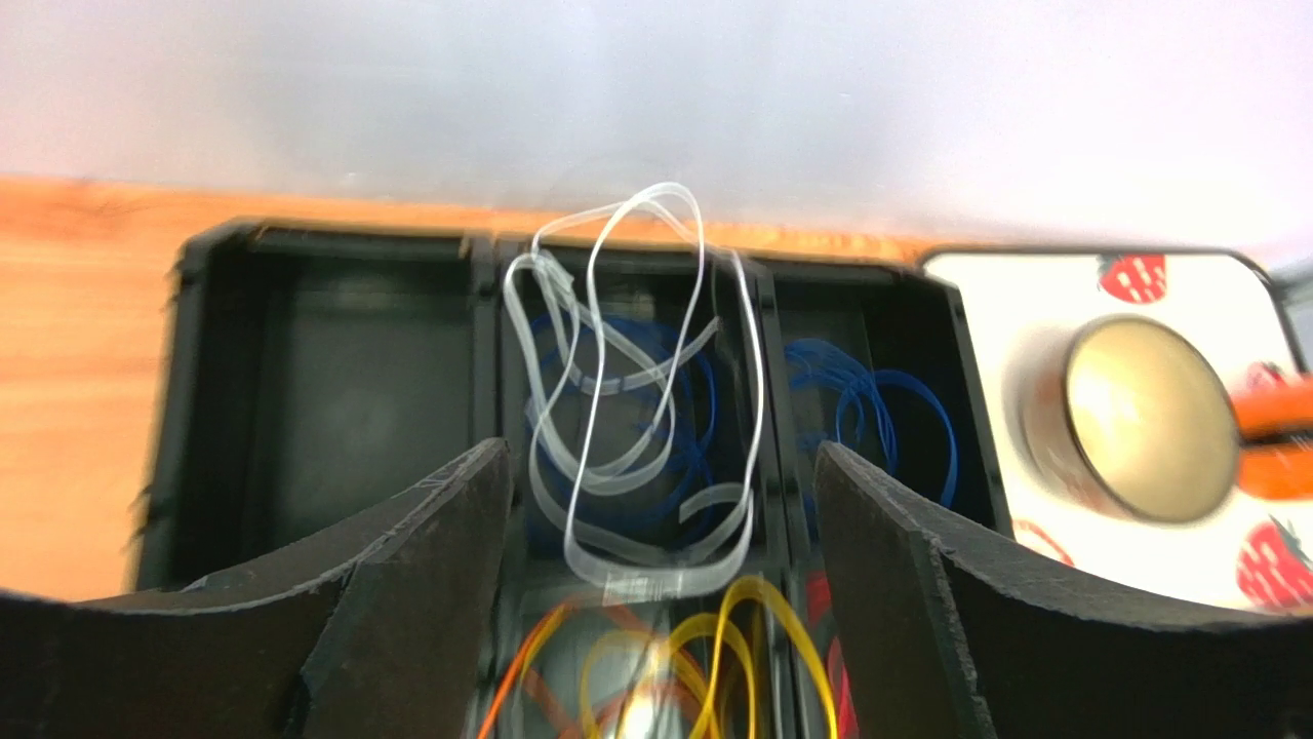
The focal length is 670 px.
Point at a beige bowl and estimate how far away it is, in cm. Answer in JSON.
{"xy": [1128, 419], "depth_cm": 43.2}
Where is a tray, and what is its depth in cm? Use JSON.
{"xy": [330, 396], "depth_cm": 33.1}
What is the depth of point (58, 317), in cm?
30.6
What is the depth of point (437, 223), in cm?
37.2
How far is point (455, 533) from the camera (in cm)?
10.8
